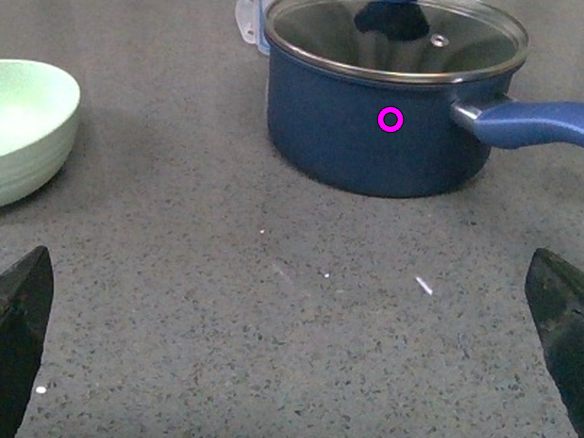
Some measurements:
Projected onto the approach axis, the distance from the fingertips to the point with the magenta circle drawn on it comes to 0.22 m.
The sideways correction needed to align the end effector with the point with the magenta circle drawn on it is 0.08 m right.
